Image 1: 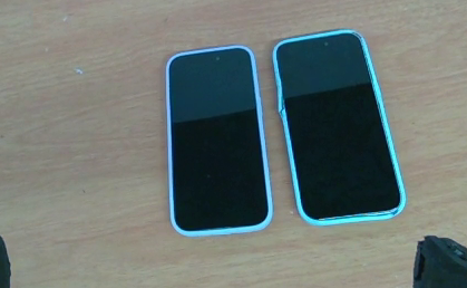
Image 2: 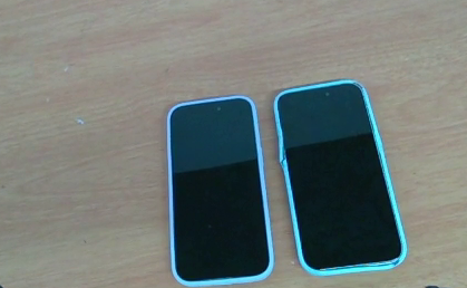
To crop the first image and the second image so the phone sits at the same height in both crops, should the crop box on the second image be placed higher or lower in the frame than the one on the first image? Lower.
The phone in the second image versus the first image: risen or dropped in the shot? Dropped.
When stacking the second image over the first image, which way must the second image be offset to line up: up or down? Up.
